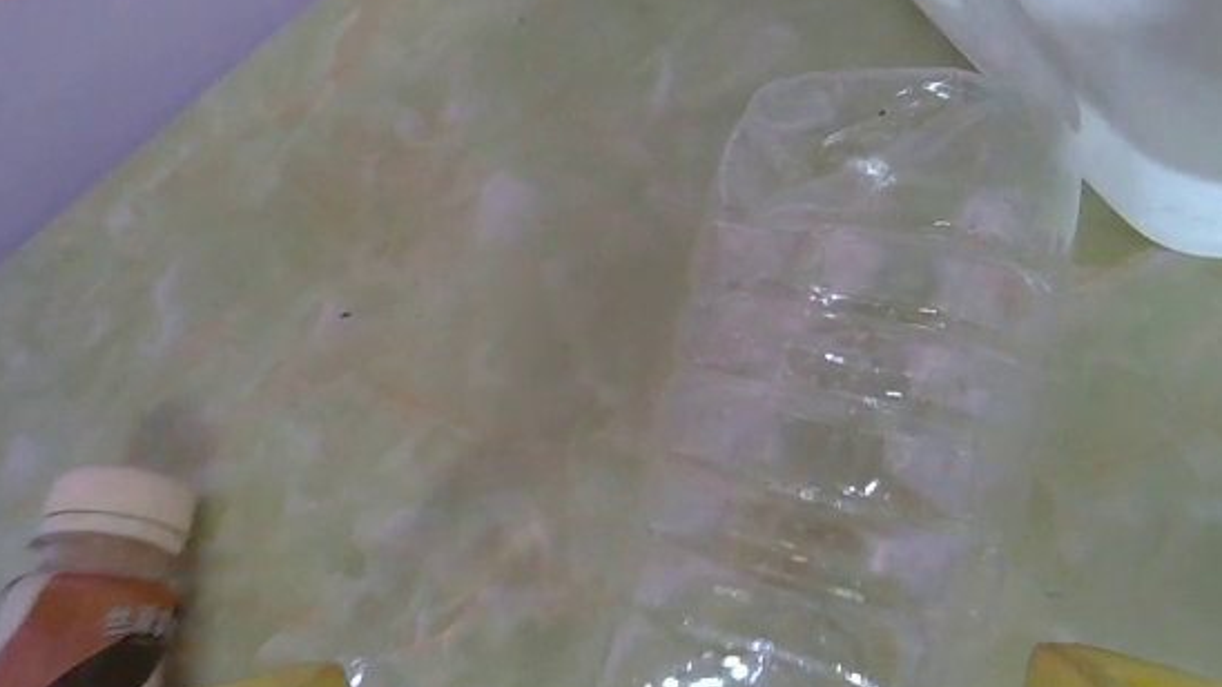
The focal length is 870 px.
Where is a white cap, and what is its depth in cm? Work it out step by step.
Pixel: (132, 502)
Opposite edges: (115, 533), (124, 469)
Apparent size = √((124 - 115)² + (533 - 469)²) = 65 px
Actual size ≈ 1.6 cm
Distance = focal length · actual size / apparent size = 870 · 1.6 / 65 = 21.4 cm
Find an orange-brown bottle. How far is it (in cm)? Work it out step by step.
Pixel: (88, 623)
Opposite edges: (4, 598), (161, 661)
Apparent size = √((161 - 4)² + (661 - 598)²) = 169 px
Actual size ≈ 3.6 cm
Distance = focal length · actual size / apparent size = 870 · 3.6 / 169 = 18.5 cm
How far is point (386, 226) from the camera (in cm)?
23.3
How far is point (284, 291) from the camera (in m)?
0.24
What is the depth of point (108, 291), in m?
0.28
